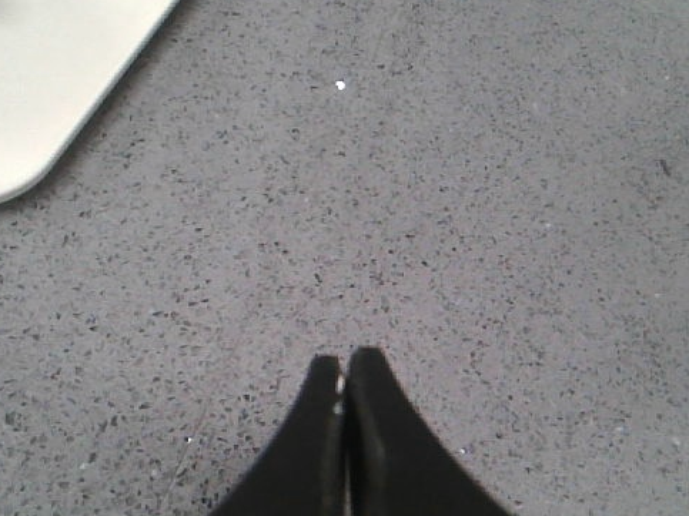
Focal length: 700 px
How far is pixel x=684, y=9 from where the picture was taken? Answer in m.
~0.448 m

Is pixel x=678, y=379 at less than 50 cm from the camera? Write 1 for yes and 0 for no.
1

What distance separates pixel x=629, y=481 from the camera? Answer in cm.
~27.8 cm

